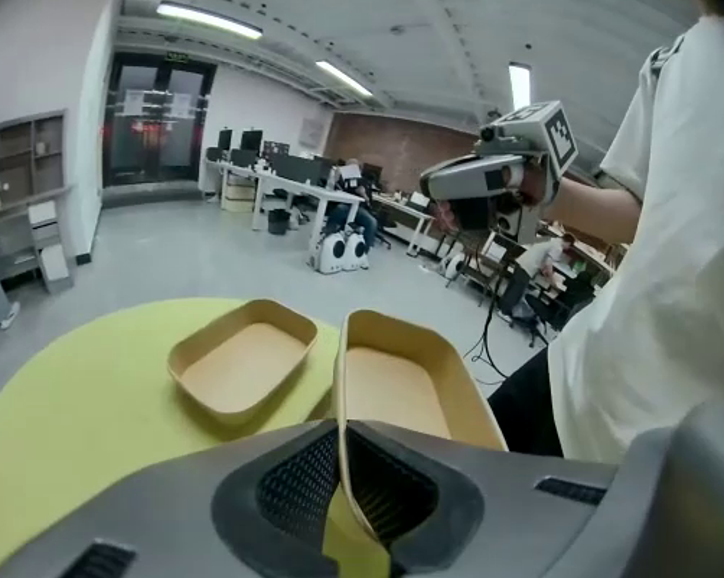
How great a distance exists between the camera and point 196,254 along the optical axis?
1763 mm

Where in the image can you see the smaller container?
[241, 362]

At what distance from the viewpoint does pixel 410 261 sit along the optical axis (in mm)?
3614

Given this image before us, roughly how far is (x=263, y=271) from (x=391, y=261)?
1.972 meters

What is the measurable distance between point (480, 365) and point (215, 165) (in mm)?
4734

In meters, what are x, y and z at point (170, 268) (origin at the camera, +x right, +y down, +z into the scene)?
(-1.575, -0.212, 1.439)

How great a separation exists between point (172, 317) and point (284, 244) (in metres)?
2.473

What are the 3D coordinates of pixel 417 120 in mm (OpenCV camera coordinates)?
(1219, -3628, 4095)

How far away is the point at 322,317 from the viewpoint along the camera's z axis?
156.9cm

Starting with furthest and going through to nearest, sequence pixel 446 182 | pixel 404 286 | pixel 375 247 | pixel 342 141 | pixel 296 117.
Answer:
pixel 342 141
pixel 296 117
pixel 375 247
pixel 404 286
pixel 446 182

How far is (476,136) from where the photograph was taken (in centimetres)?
368.4

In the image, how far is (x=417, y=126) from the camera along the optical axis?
13.825 feet

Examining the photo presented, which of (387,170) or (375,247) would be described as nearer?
(375,247)

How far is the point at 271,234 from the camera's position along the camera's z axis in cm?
274.2

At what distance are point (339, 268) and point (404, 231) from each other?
278.1 centimetres

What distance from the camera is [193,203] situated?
3.059 metres

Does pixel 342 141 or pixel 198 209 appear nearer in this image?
pixel 198 209

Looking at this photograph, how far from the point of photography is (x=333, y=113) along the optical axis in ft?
16.569
